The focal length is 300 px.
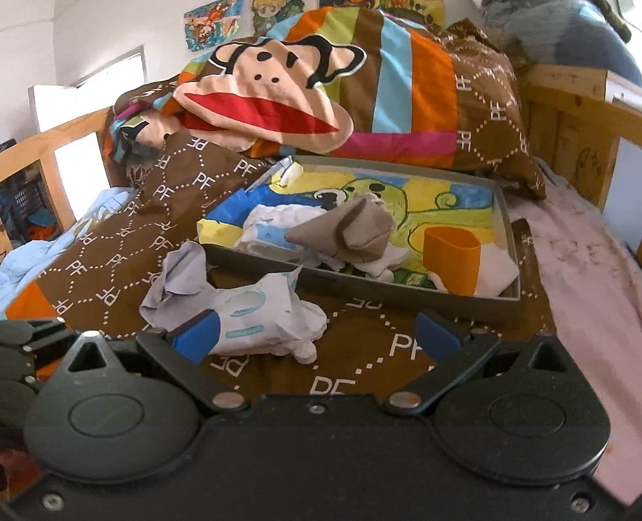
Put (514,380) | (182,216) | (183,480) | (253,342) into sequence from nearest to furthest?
(183,480)
(514,380)
(253,342)
(182,216)

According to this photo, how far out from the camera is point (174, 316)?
25.9 centimetres

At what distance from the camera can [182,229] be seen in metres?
0.395

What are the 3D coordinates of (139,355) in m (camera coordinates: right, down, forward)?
(-0.052, 0.031, 0.071)

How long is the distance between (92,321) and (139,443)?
293 mm

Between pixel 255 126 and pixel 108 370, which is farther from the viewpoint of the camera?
pixel 255 126

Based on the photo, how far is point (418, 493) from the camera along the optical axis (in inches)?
1.26

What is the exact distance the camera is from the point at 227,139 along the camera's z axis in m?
0.553

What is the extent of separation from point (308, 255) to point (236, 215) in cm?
15.3

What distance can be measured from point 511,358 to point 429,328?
0.040 metres

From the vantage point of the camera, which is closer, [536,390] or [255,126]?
[536,390]

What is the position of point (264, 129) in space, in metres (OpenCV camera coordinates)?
(-0.110, -0.232, 0.549)

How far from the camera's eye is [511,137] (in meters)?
0.448

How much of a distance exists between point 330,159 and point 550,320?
44.4cm

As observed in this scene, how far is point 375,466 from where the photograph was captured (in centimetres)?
3.9

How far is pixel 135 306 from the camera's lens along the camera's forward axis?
0.271 metres

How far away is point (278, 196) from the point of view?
0.461m
